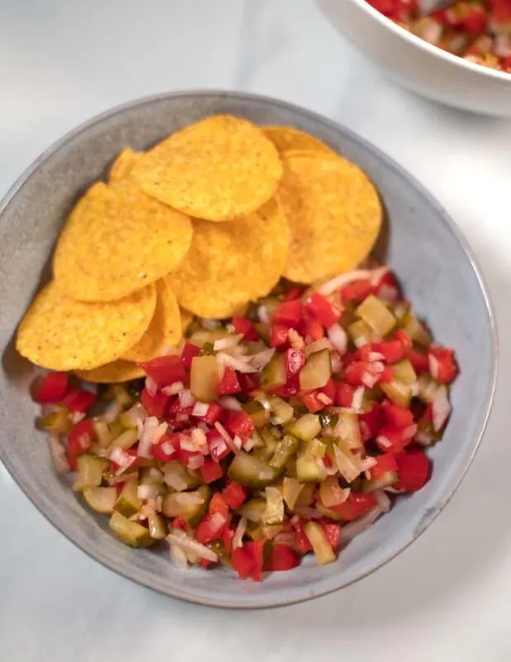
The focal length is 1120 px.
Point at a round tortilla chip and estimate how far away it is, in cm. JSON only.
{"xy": [212, 170], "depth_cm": 42.7}
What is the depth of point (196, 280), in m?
0.435
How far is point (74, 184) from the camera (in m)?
0.429
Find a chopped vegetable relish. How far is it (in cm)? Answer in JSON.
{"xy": [260, 426], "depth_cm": 41.4}
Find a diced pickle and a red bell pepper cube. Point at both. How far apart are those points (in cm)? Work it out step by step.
Diced pickle: pixel (251, 471), depth ≈ 40.8 cm
Red bell pepper cube: pixel (165, 370), depth ≈ 41.6 cm
Offset across the image ≈ 4.9 cm
Depth offset = 41.6 - 40.8 = 0.8 cm
Total distance = sqrt(offset across the image^2 + depth offset^2) = sqrt(4.9^2 + 0.8^2) = 5.0 cm
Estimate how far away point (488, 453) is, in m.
0.439
